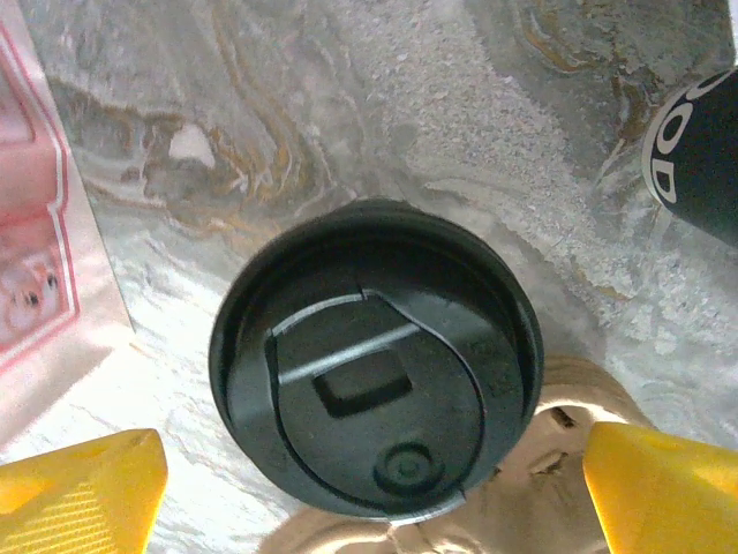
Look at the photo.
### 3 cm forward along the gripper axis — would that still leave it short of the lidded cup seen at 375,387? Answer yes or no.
No

